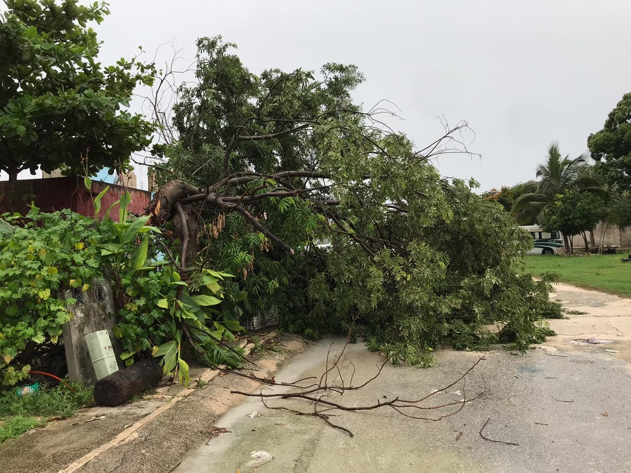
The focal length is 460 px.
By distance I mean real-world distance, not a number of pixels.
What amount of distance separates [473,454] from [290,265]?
172 inches

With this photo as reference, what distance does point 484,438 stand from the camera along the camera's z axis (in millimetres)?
3428

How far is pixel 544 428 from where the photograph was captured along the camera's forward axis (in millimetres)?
3557

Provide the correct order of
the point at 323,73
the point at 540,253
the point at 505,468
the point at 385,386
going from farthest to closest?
the point at 540,253 → the point at 323,73 → the point at 385,386 → the point at 505,468

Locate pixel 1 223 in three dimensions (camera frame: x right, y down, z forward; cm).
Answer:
(-314, -13, 457)

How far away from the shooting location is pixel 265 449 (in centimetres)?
338

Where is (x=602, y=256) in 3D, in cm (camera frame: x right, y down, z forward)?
(1393, 99, 2219)

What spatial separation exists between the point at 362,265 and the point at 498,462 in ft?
11.3

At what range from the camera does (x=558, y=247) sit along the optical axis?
27156 millimetres

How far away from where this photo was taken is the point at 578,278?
13148mm

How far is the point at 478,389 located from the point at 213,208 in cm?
431

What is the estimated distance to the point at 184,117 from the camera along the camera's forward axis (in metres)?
7.94

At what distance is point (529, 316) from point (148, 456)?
507 cm

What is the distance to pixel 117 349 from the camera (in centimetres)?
456

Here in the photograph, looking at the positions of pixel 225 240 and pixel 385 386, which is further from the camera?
pixel 225 240

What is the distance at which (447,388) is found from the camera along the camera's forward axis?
4.60 meters

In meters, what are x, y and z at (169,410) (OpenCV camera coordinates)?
(-1.24, 1.47, 3.88)

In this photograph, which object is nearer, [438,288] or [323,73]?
[438,288]

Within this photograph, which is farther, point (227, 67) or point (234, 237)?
point (227, 67)

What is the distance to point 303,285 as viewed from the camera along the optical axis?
24.5 ft

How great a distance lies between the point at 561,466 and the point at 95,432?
327cm

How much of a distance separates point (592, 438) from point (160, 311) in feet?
13.1

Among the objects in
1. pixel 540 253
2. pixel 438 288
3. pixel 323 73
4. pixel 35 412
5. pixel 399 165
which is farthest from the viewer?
pixel 540 253
